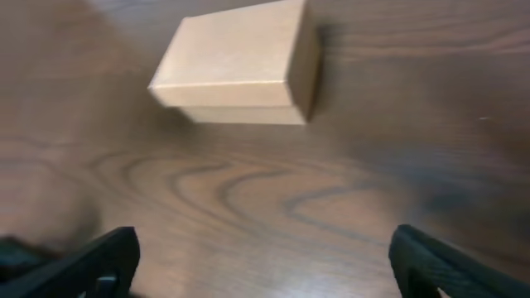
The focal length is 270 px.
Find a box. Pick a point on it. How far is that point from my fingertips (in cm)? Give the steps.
Where the fingertips would meet: at (262, 246), depth ≈ 9.5 cm
Box: at (236, 74), depth ≈ 31.0 cm
Forward = object depth − fingertip depth = 31.0 − 9.5 = 21.5 cm
Right of the fingertips ≈ -3.0 cm
Down from the fingertips ≈ -12.0 cm
Total distance = √(forward² + right² + down²) = √(21.5² + (-3.0)² + (-12.0)²) = 24.8 cm
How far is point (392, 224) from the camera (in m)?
0.280
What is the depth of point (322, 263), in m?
0.290
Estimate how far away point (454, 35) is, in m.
0.342
